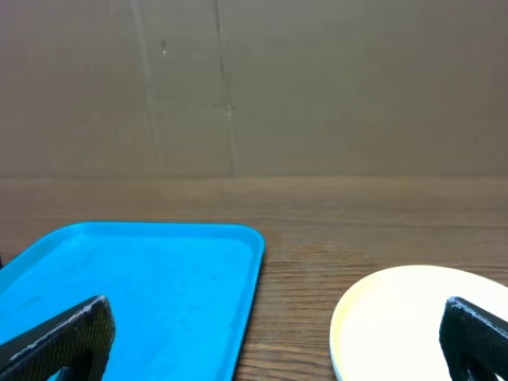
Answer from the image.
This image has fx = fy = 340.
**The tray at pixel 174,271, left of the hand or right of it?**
Left.

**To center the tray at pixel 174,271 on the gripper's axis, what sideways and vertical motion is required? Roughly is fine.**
5 in left / 7 in down.

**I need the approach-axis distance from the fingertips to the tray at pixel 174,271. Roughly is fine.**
10 in.

